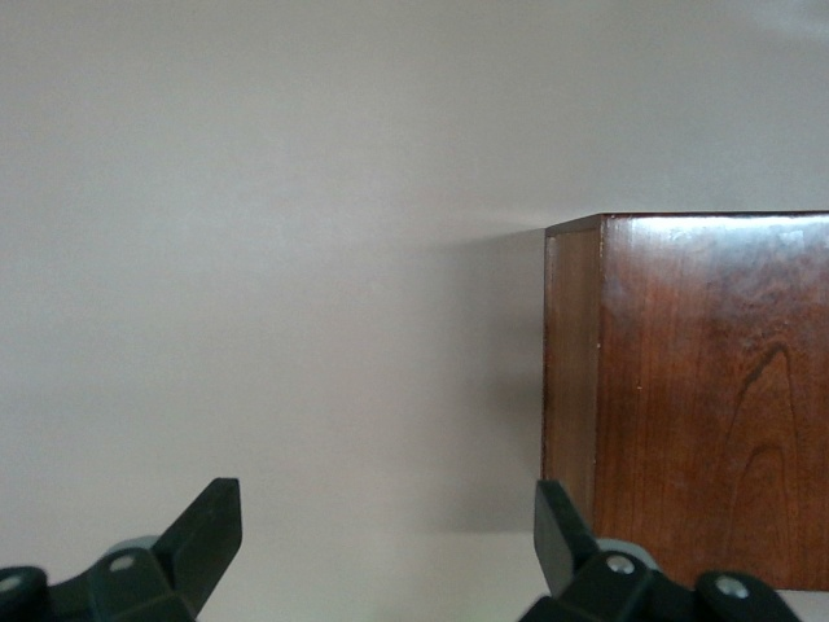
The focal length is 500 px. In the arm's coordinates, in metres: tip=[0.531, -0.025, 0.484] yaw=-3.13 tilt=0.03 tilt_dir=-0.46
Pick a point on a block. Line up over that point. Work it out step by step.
Block: pixel (687, 320)
Going straight down, the gripper lands at: (422, 336)
Offset right in the image ≈ 0.234 m
Offset up in the image ≈ 0.035 m
Image right, in the arm's axes = (cos(yaw), sin(yaw)) = (cos(-3.13), sin(-3.13)) = (-1.000, -0.012)
Image up, in the arm's axes = (-sin(yaw), cos(yaw)) = (0.012, -1.000)
Move = offset right × image right + offset up × image up = 0.234 × (-1.000, -0.012) + 0.035 × (0.012, -1.000) = (-0.234, -0.038) m
Goal = tip + move = (0.531, -0.025) + (-0.234, -0.038) = (0.297, -0.063) m
Distance to move = √((-0.234)² + (-0.038)²) = 0.237 m
Lined up to begin with (within 0.02 m)? 0.237 ≥ 0.02, so no
